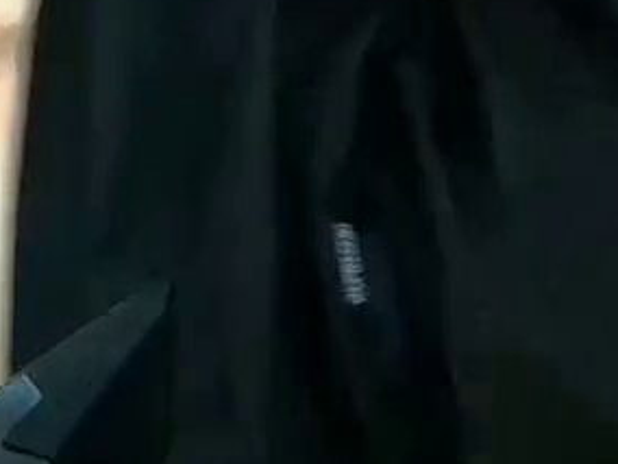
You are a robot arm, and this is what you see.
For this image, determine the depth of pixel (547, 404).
~8.0 centimetres

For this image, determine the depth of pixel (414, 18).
~27.0 centimetres

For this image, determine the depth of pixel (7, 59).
~27.4 centimetres

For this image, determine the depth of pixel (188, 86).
~26.1 centimetres

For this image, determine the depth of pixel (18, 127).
~27.2 centimetres

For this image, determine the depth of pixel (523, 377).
~8.6 centimetres

